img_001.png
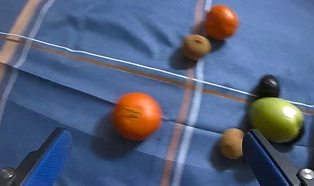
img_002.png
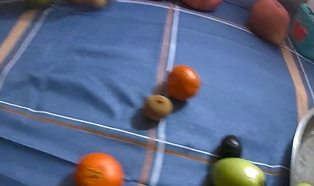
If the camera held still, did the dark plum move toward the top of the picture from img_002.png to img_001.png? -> Yes
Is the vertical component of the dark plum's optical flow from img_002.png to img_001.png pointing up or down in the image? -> Up
